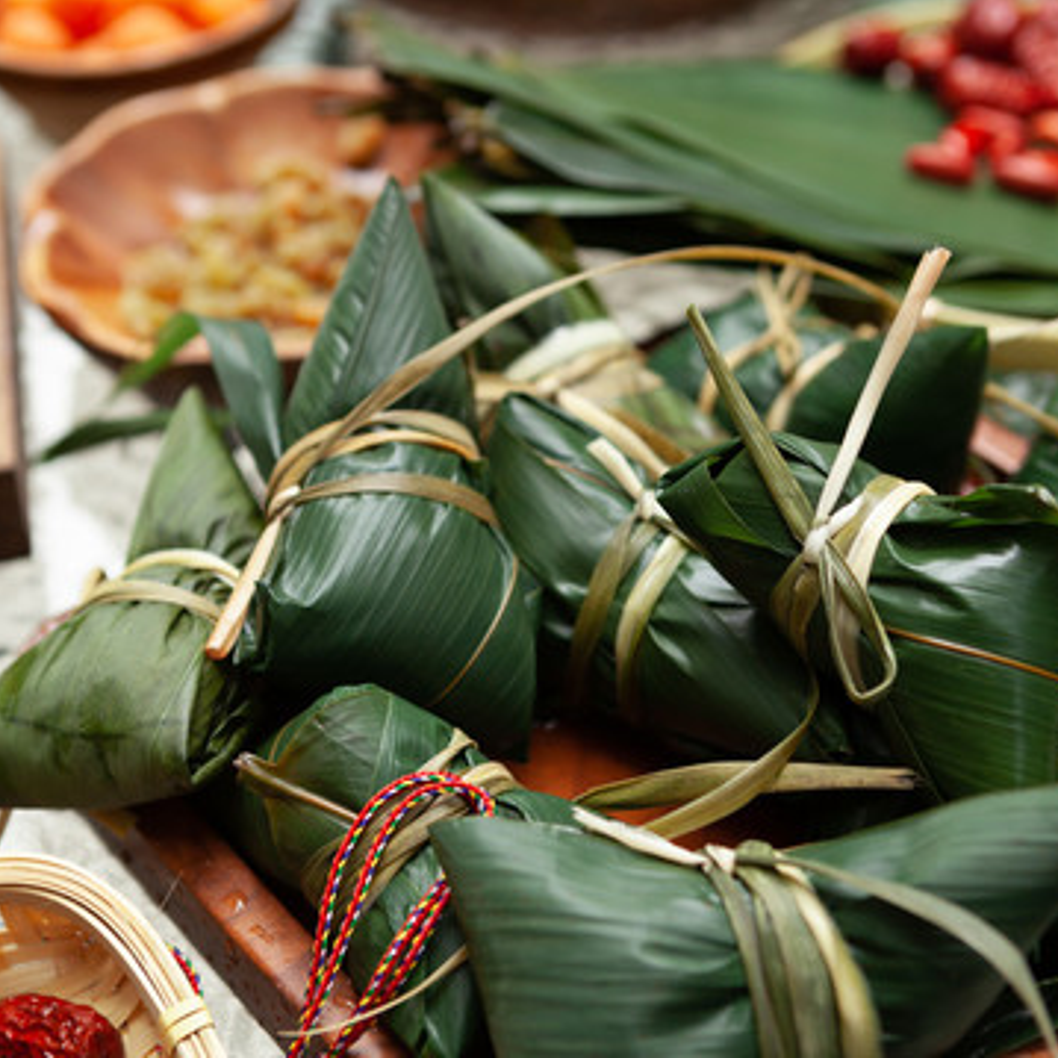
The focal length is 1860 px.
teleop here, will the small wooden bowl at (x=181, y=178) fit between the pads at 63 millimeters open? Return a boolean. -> false
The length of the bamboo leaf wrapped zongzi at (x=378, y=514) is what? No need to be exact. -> about 102 millimeters
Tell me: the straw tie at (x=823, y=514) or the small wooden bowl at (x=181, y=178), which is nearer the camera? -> the straw tie
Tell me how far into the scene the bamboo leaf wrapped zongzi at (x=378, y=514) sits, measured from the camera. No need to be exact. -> about 369 millimeters
